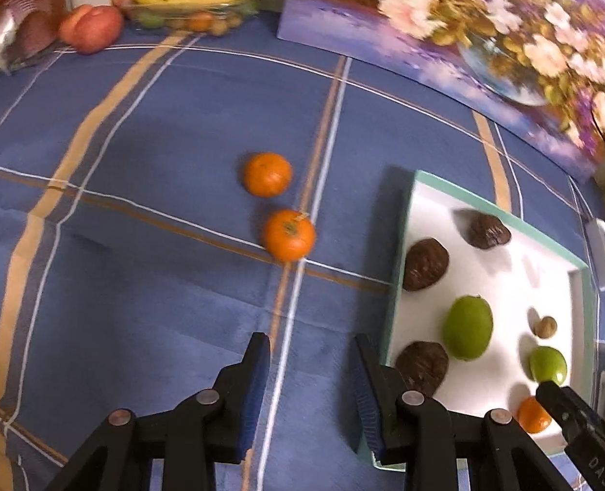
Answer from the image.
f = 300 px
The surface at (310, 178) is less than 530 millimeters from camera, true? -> Yes
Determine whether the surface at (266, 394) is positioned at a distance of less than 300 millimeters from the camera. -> Yes
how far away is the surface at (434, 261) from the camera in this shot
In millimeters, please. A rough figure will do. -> 207 millimeters or so.
